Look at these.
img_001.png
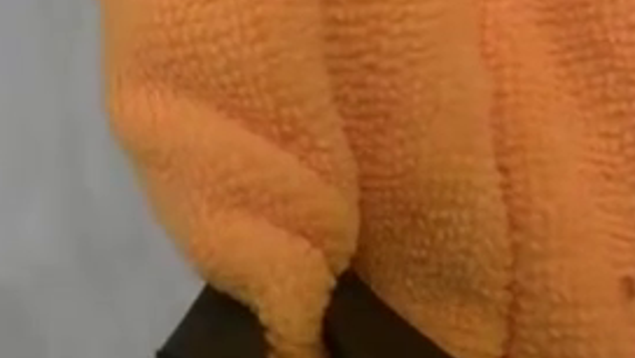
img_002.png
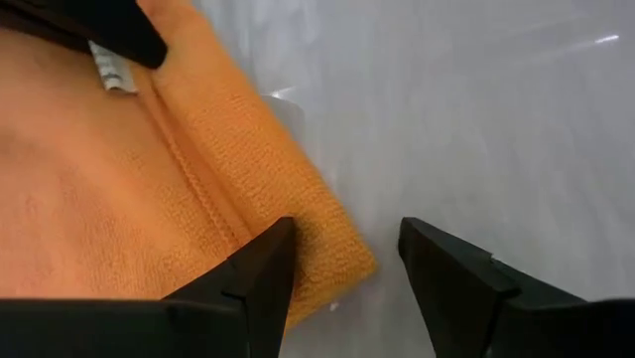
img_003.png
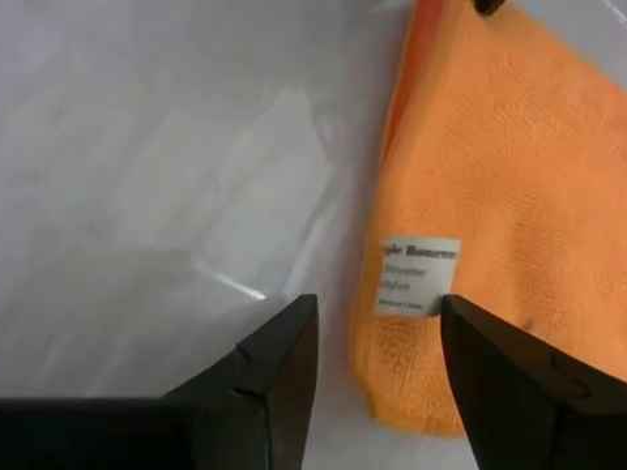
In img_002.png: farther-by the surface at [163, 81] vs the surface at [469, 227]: 2.2 cm
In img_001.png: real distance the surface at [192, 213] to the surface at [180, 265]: 4.5 cm
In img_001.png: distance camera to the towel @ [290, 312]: 8.8 cm
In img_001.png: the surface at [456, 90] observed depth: 10.5 cm
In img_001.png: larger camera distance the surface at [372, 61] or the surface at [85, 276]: the surface at [85, 276]
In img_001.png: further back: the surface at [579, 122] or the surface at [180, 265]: the surface at [180, 265]
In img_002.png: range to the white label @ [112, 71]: 12.2 cm
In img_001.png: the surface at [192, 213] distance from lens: 9.5 cm
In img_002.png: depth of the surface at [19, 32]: 12.6 cm
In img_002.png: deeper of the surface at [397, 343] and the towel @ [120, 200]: the towel @ [120, 200]
